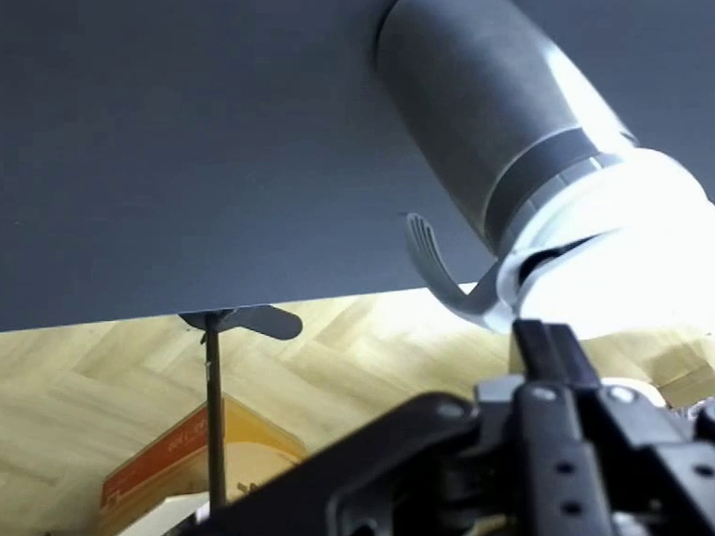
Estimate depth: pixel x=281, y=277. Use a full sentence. Pixel x=281, y=277 appears at a camera distance of 53.8 centimeters.
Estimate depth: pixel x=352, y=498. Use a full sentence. Pixel x=352, y=498 appears at a camera distance of 9.7 centimeters.
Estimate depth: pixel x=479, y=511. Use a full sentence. Pixel x=479, y=511 appears at a camera distance of 12.3 centimeters.
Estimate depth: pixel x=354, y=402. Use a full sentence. Pixel x=354, y=402 appears at a camera distance of 176.2 centimeters.
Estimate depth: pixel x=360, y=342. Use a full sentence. Pixel x=360, y=342 appears at a camera distance of 164.0 centimeters.
